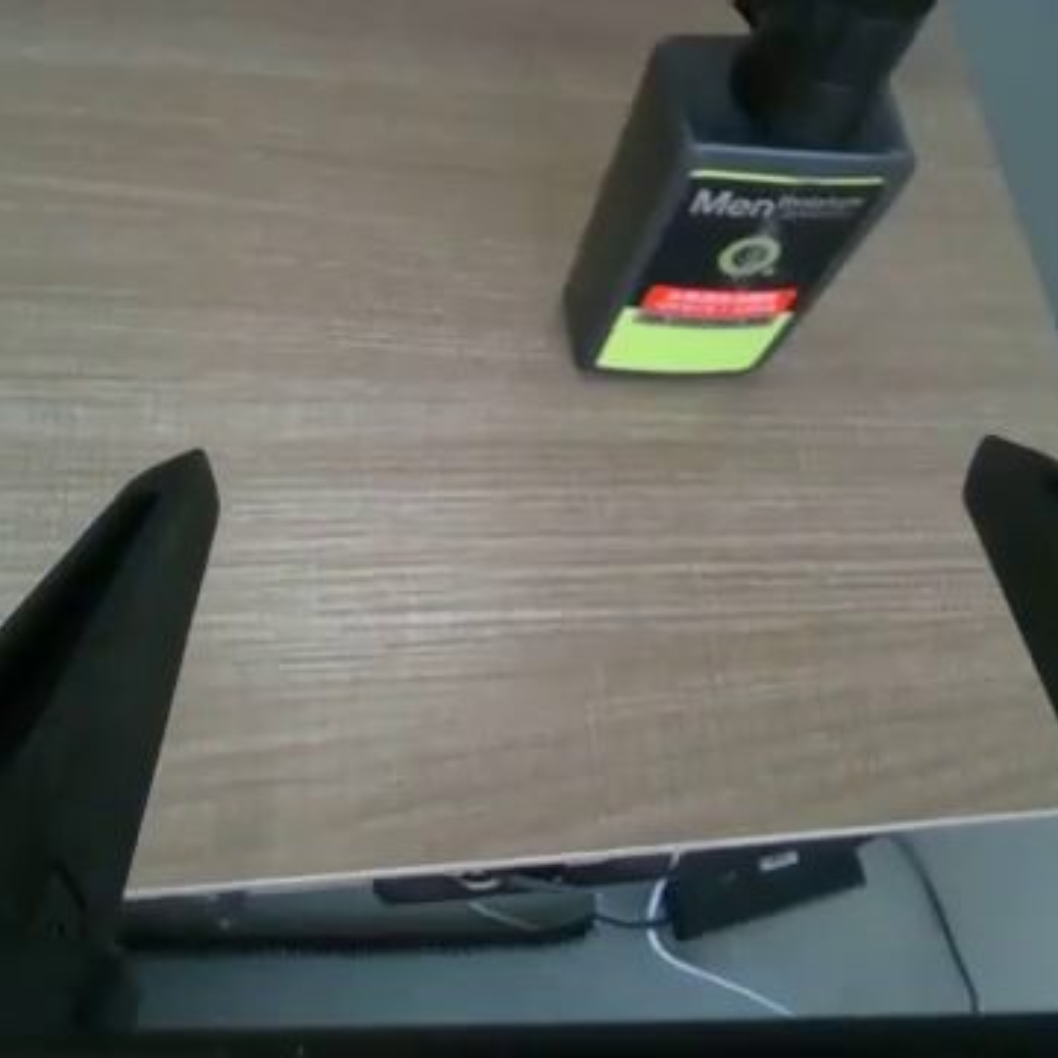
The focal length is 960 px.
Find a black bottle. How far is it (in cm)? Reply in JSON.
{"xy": [759, 171], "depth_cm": 22.6}
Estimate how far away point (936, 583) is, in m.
0.306
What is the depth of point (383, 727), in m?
0.255
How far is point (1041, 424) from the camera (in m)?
0.341
